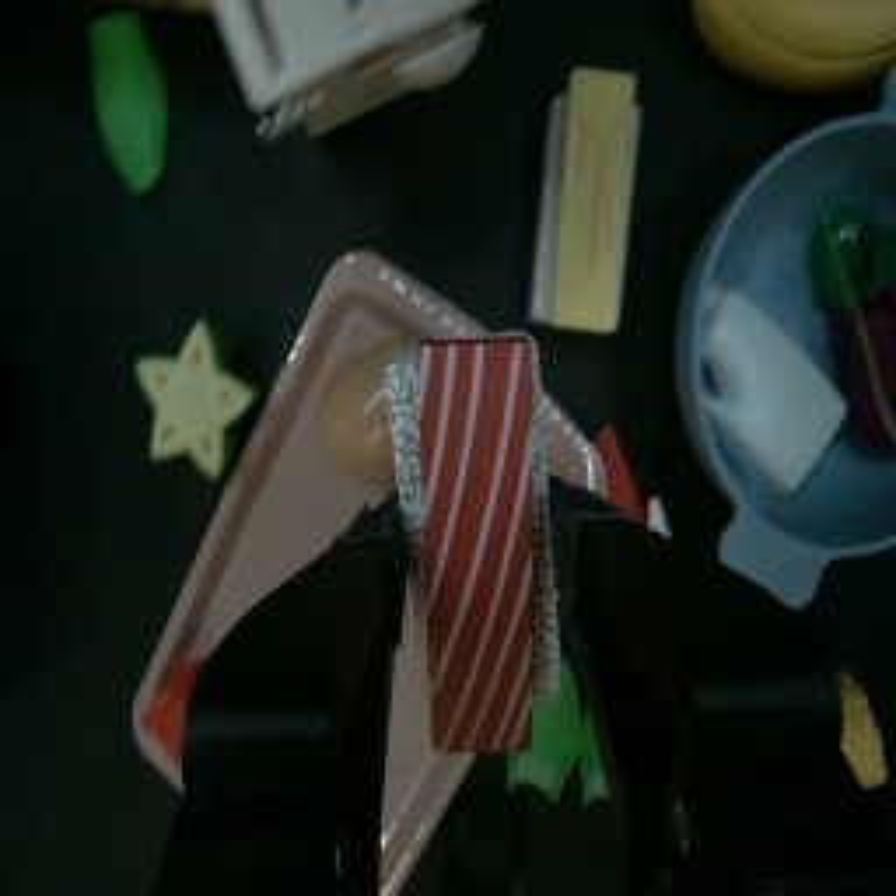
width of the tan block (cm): 3.6
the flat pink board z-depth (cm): 26.9
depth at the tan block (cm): 21.9
